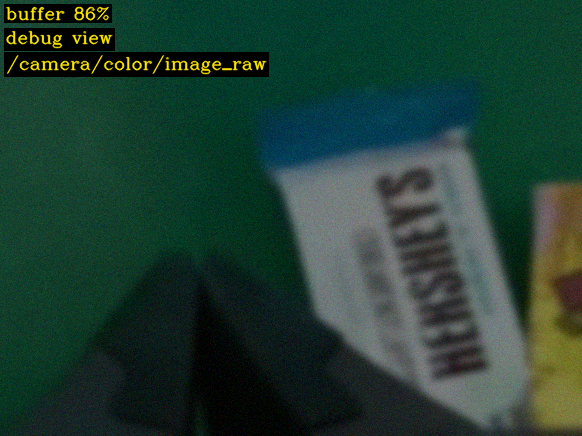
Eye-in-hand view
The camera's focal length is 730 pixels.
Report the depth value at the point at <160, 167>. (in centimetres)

12.3 centimeters

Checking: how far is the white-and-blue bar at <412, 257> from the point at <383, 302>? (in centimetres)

0.8 centimeters

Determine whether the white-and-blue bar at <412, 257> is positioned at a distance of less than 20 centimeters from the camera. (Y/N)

Y

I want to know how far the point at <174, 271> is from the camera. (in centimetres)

9.6 centimeters

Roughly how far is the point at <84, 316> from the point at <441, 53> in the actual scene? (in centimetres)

7.5 centimeters

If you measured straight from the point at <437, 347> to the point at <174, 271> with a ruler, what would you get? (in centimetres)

4.3 centimeters

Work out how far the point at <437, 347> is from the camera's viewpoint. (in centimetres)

11.7 centimeters

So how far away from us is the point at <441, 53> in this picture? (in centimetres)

13.2 centimeters

